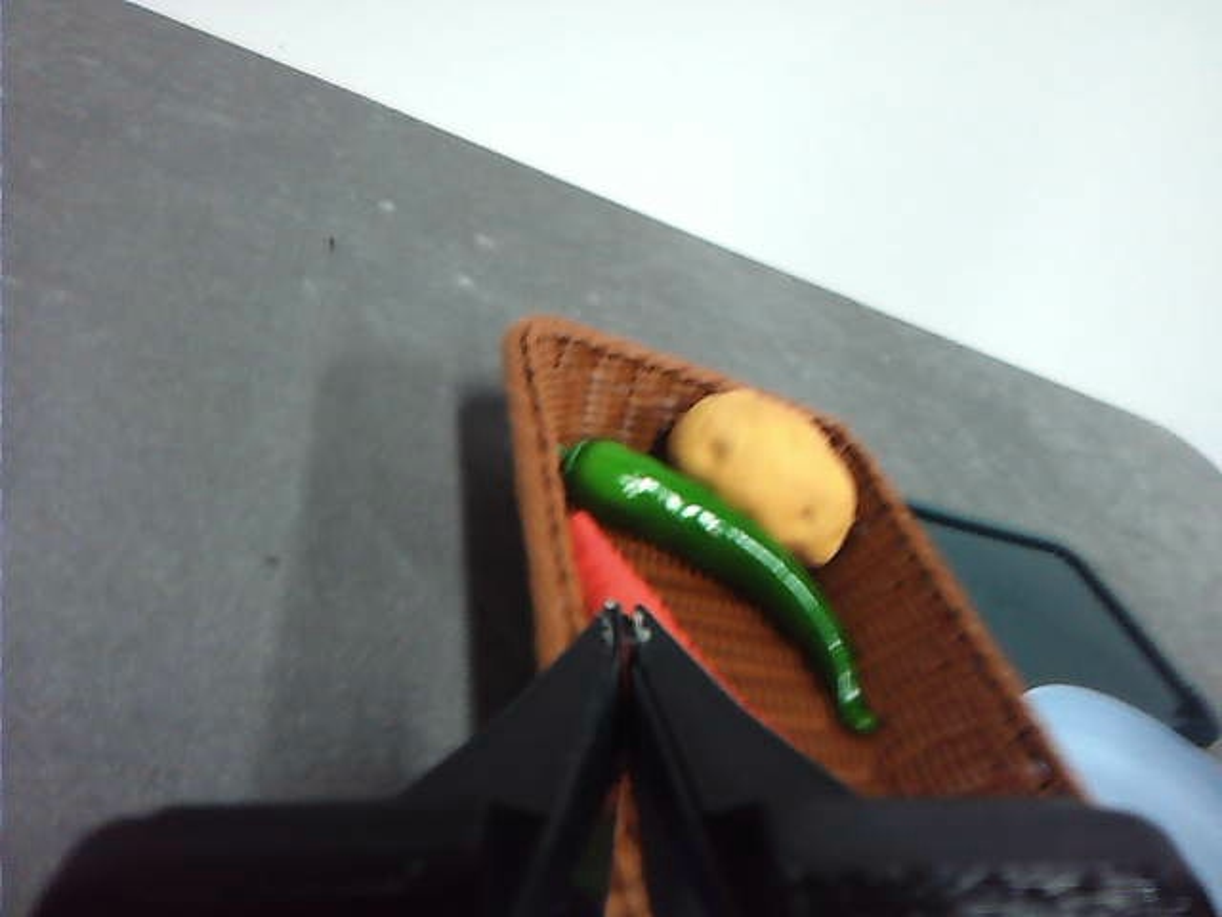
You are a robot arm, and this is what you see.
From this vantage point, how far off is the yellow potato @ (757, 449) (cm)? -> 37.4 cm, roughly.
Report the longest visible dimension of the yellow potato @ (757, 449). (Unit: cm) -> 8.7 cm end to end.
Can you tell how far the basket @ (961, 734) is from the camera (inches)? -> Depth: 12.5 in.
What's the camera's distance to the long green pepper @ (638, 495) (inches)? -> The camera is 14.1 in from the long green pepper @ (638, 495).
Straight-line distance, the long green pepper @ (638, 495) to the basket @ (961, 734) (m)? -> About 0.150 m.
